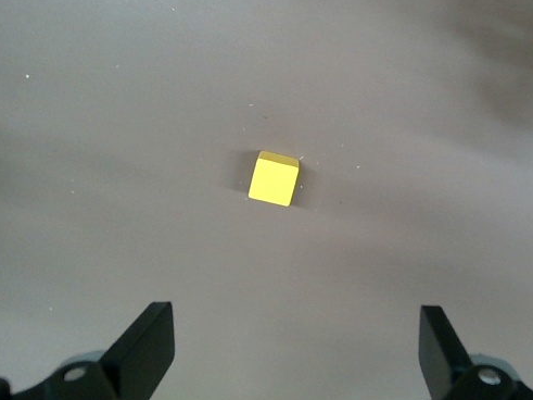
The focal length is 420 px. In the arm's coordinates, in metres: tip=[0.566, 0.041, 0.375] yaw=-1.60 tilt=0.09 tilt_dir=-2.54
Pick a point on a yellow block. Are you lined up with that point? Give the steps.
Yellow block: at (276, 172)
Going straight down, the gripper lands at: (301, 154)
Gap right in the picture: about -0.029 m
Gap up in the picture: about -0.012 m
Picture right, in the arm's axes = (cos(yaw), sin(yaw)) = (cos(-1.60), sin(-1.60)) = (-0.029, -1.000)
Picture up, in the arm's axes = (-sin(yaw), cos(yaw)) = (1.000, -0.029)
Move = gap right * picture right + gap up * picture up = -0.029 * (-0.029, -1.000) + (-0.012) * (1.000, -0.029) = (-0.011, 0.029) m
Goal = tip + move = (0.566, 0.041) + (-0.011, 0.029) = (0.555, 0.070) m
Length of the move = sqrt((-0.011)^2 + 0.029^2) = 0.031 m
Lined up (within 0.02 m)? 0.031 >= 0.02, so no
